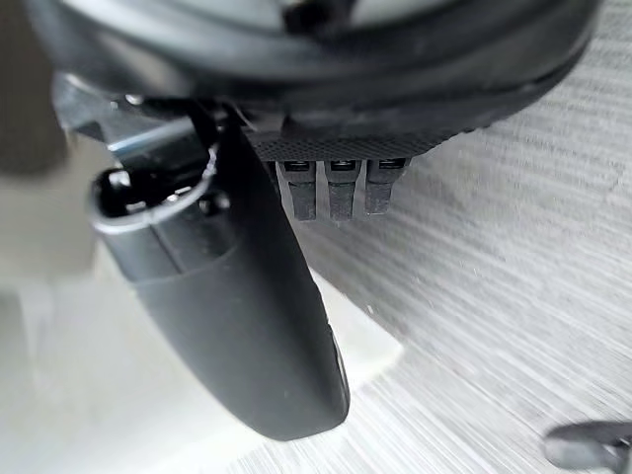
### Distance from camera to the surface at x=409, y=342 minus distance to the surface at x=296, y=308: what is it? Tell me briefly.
by 23.0 inches

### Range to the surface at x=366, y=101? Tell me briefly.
That's 2.0 inches.

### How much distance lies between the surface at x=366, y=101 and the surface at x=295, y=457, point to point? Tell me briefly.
Around 40.4 inches, point to point.

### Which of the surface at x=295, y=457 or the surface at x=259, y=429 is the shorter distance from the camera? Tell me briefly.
the surface at x=259, y=429

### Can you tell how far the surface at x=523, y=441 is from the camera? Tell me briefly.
The depth is 20.1 inches.

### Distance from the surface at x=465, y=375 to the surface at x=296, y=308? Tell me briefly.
25.0 inches

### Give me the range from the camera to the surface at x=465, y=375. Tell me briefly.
Around 22.6 inches.

